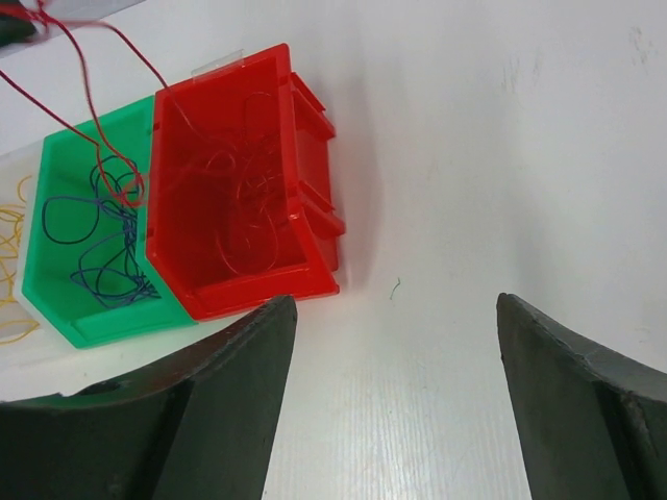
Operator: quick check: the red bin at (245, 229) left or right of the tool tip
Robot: Left
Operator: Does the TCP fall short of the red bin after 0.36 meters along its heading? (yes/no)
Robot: No
